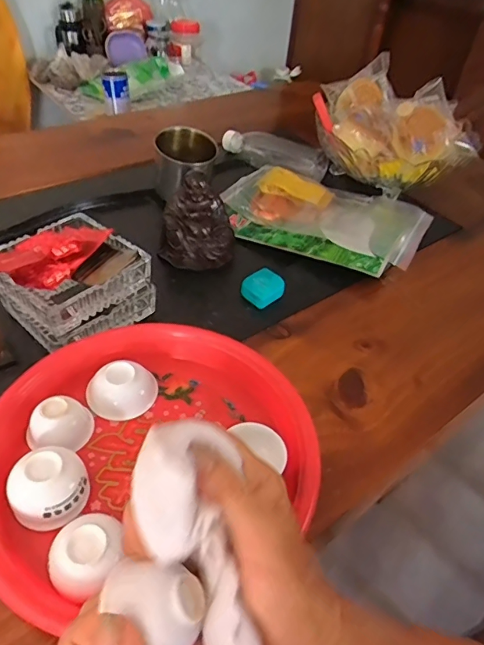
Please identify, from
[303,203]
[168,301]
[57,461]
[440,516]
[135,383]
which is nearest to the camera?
[57,461]

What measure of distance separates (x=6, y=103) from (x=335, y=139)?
49.90 inches

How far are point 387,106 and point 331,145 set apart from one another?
144 millimetres

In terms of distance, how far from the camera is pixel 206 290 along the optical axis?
554mm

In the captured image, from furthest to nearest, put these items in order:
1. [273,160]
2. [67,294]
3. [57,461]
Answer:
[273,160]
[67,294]
[57,461]

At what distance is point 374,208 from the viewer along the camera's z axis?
66.6 centimetres

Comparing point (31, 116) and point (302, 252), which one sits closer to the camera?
point (302, 252)

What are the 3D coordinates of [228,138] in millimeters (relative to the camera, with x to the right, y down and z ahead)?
(-22, -306, 774)

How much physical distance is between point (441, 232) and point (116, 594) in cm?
67.0

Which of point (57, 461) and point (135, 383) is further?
point (135, 383)

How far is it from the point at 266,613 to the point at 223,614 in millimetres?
20

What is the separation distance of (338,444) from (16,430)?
0.877 ft

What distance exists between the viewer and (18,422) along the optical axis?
0.376 m

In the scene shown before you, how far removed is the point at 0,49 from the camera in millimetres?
1360

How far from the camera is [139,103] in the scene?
136.7cm

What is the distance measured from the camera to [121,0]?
149.5cm

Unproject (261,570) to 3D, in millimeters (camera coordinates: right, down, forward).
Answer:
(9, 112, 210)

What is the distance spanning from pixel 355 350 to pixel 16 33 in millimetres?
1458

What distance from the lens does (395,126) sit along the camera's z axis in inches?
24.82

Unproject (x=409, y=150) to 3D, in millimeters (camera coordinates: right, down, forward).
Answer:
(218, -224, 606)

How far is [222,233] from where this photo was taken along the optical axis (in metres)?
0.576

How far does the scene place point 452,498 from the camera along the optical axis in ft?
3.815
